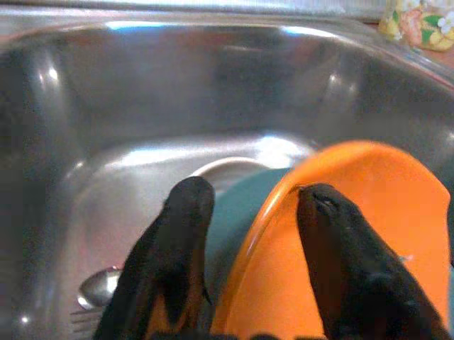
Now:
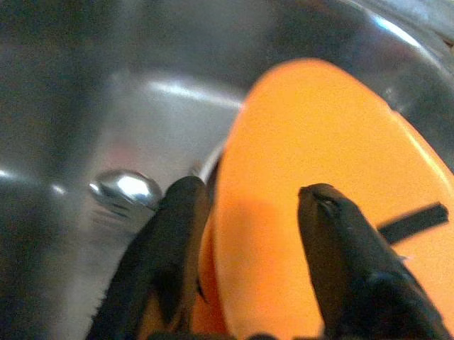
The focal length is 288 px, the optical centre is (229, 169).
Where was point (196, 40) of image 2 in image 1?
[139, 109]
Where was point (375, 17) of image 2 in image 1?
[290, 28]
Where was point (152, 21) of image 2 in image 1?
[91, 109]
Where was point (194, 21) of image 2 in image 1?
[130, 94]
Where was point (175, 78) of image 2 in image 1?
[133, 149]
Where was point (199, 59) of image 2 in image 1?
[149, 123]
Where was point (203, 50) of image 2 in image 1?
[149, 115]
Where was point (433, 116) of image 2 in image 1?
[381, 92]
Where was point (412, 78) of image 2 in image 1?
[348, 65]
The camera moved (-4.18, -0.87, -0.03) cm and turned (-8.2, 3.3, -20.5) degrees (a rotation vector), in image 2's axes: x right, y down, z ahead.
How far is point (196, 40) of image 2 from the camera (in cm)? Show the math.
Same point in image 1: (139, 109)
Lens distortion: small
With the camera's turn undone = (139, 109) rotated by (8.2, -3.3, 20.5) degrees = (152, 30)
Parallax in x = 152 − 196 = -44 px
Pixels from centre = 152 − 229 = -77 px
Depth = (focal length × move right − pixels from centre × move ahead) ÷ parallax = (288 × (-4.18) − (-77) × (-0.03)) ÷ (-44) = (-1203.84 − 2.31) ÷ (-44) = -1206.15 ÷ (-44) = 27.4 cm
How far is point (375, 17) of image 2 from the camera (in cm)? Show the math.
Same point in image 1: (290, 28)
Lens distortion: small
With the camera's turn undone = (290, 28) rotated by (8.2, -3.3, 20.5) degrees = (333, 7)
Parallax in x = 333 − 375 = -42 px
Pixels from centre = 333 − 229 = 104 px
Depth = (focal length × move right − pixels from centre × move ahead) ÷ parallax = (288 × (-4.18) − 104 × (-0.03)) ÷ (-42) = (-1203.84 − (-3.12)) ÷ (-42) = -1200.72 ÷ (-42) = 28.6 cm
